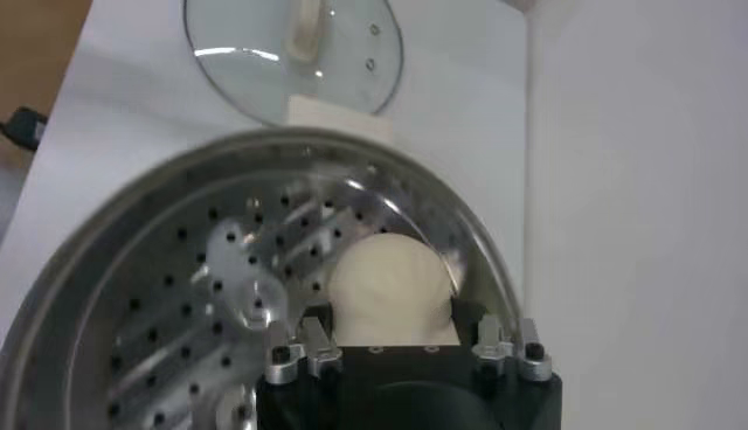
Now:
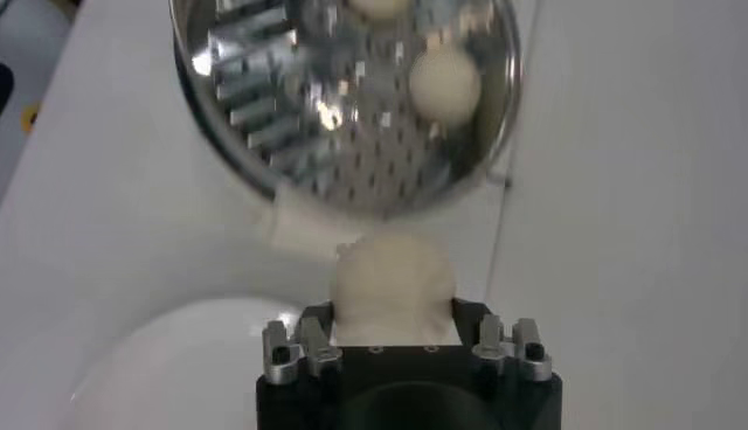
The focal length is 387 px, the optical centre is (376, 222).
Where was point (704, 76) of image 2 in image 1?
out of view
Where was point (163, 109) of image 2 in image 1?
hidden
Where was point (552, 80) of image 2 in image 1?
[557, 241]
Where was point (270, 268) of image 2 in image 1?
out of view
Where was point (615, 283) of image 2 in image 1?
out of view
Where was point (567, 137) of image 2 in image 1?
[586, 323]
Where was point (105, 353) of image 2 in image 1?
out of view
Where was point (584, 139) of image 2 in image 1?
[609, 334]
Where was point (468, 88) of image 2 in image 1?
hidden
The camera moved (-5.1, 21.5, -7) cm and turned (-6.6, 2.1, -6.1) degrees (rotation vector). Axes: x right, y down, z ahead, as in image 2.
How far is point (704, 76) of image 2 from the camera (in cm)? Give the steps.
Match in image 1: out of view, so can't triangulate
Depth by eye ~ 41.0 cm
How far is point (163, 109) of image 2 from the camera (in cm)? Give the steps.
Match in image 1: hidden, so can't triangulate
Depth by eye ~ 43.0 cm
